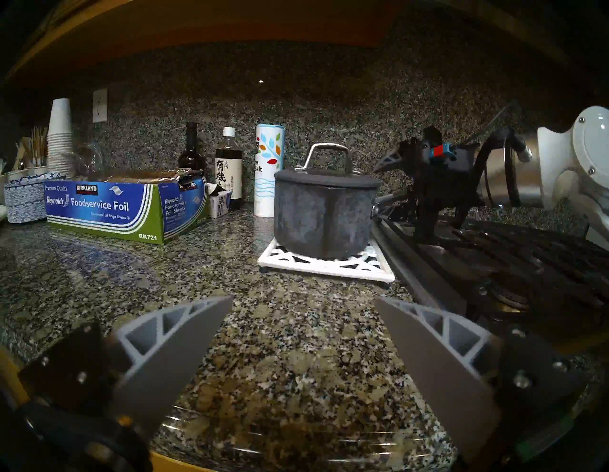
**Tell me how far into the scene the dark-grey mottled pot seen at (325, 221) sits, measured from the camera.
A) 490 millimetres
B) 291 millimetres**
B)

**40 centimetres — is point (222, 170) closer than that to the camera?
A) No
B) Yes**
A)

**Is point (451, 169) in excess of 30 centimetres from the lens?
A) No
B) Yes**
A)

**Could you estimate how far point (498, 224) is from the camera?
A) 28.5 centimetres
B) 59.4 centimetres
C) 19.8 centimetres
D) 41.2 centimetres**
B)

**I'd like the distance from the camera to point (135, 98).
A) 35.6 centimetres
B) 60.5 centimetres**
B)

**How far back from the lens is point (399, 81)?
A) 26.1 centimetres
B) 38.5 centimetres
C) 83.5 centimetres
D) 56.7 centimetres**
D)

